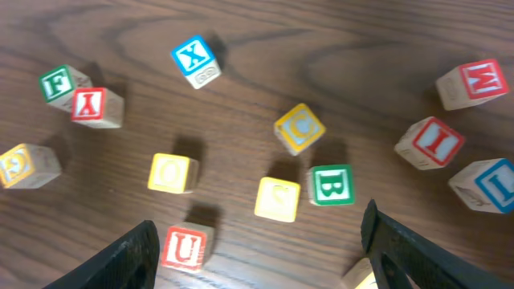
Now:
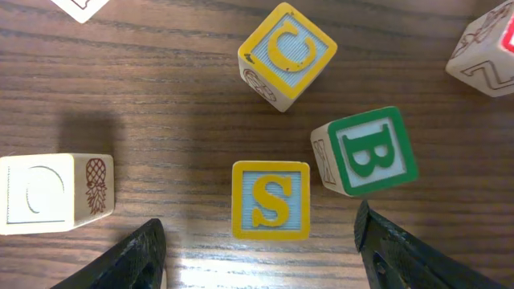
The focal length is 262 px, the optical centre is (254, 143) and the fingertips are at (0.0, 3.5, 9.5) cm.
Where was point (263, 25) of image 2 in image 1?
[290, 112]
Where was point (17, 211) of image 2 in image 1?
[158, 179]
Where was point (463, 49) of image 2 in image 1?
[402, 139]
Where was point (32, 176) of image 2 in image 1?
[166, 164]
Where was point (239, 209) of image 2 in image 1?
[260, 202]
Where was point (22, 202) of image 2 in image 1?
[160, 176]
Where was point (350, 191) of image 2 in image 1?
[318, 202]
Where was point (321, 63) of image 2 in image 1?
[316, 136]
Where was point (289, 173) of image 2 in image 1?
[289, 187]
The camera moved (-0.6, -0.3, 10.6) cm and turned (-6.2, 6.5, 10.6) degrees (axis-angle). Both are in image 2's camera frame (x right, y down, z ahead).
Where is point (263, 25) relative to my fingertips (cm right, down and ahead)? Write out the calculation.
Match in image 1: (290, 112)
Lens distortion: small
Corrected for the turn = (290, 112) rotated by (6.2, -6.5, -10.6) degrees = (252, 80)
Shift in y = 80 - 25 = 55 px
Pixels from centre = 80 - 143 = -63 px
Depth = (focal length * move down - pixels from centre * move ahead) / shift = (262 * (-0.3) - (-63) * 10.6) / 55 = (-78.6 - (-667.8)) / 55 = 589.2 / 55 = 10.7 cm
Right of the camera = (x - centre x) * depth / focal length = (263 - 254) * 10.7 / 262 = 0.4 cm
Down from the camera = (y - centre y) * depth / focal length = (25 - 143) * 10.7 / 262 = -4.8 cm
From the fingertips = (right, down, depth) - fingertips = (0.4, -4.8, 10.7) - (0.0, 3.5, 9.5) = (0.4, -8.3, 1.2) cm
Between the fingers? no
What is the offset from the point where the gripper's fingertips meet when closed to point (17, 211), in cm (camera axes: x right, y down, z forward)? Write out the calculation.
Match in image 1: (158, 179)
Lens distortion: small
Corrected for the turn = (158, 179) rotated by (6.2, -6.5, -10.6) degrees = (130, 172)
Shift in x = 130 - 17 = 113 px
Pixels from centre = 130 - 254 = -124 px
Depth = (focal length * move right - pixels from centre * move ahead) / shift = (262 * (-0.6) - (-124) * 10.6) / 113 = (-157.2 - (-1314.4)) / 113 = 1157.2 / 113 = 10.2 cm
Right of the camera ≈ -9.4 cm
Down from the camera ≈ 2.7 cm
From the fingertips = (right, down, depth) - fingertips = (-9.4, 2.7, 10.2) - (0.0, 3.5, 9.5) = (-9.4, -0.8, 0.7) cm
Between the fingers? no
